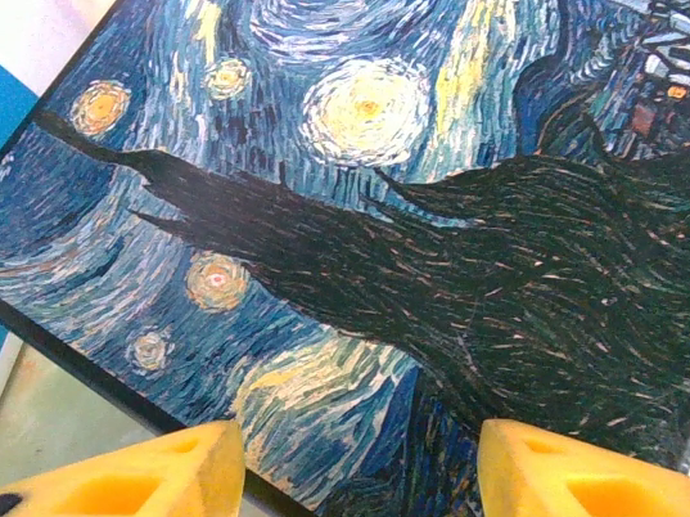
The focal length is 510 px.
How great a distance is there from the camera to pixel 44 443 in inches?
7.93

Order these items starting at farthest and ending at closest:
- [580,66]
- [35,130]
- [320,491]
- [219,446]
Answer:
[35,130] → [580,66] → [320,491] → [219,446]

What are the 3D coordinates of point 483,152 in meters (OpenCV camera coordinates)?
(0.034, -0.026, 0.121)

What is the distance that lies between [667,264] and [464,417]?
55 millimetres

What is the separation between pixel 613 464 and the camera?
7.1 centimetres

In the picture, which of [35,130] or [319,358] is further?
[35,130]

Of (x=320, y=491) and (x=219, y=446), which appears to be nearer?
(x=219, y=446)

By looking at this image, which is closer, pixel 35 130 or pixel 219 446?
pixel 219 446

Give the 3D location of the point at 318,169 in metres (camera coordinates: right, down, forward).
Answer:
(-0.007, -0.022, 0.127)

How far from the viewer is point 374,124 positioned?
0.129 metres

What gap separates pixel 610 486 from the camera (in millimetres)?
69

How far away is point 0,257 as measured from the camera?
13.2cm

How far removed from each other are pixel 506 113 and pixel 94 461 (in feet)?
0.369

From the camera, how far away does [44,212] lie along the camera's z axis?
136 mm

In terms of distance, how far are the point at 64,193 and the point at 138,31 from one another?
5.5 cm

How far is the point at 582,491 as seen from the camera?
69 mm

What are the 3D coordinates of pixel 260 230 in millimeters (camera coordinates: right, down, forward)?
(-21, -7, 124)

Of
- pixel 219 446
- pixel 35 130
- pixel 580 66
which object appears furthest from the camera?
pixel 35 130

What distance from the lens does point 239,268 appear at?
0.121m

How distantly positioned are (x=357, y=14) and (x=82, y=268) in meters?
0.100

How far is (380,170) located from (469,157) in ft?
0.071

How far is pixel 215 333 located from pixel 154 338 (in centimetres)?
1.5

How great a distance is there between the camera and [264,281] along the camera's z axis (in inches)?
4.69
